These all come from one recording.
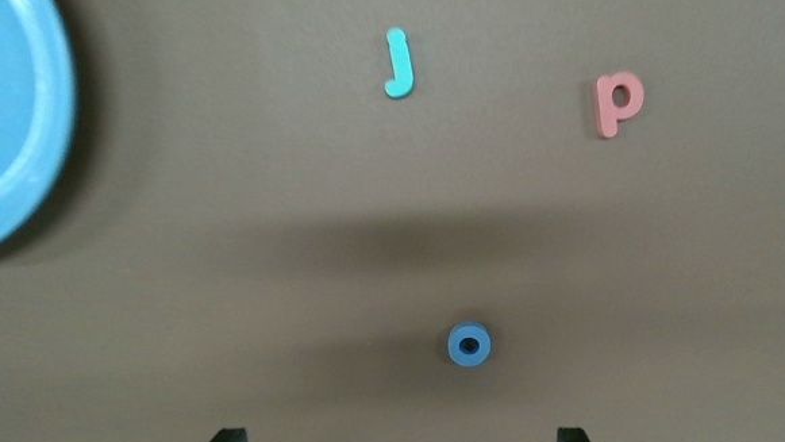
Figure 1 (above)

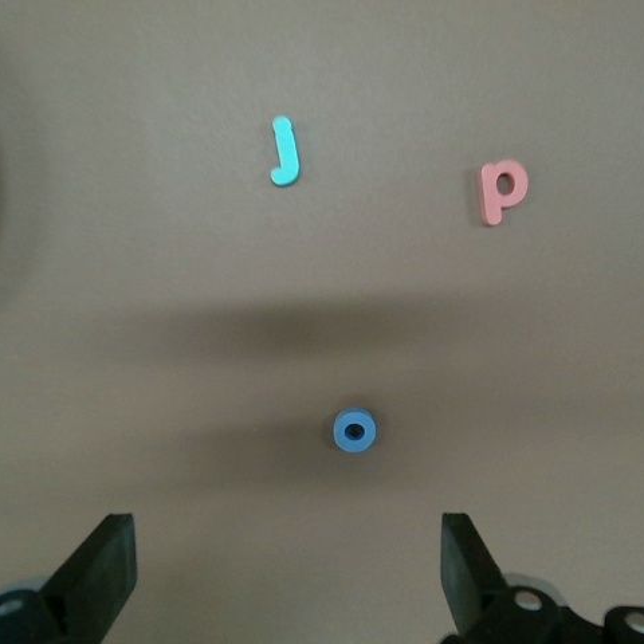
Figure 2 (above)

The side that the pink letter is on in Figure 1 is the right.
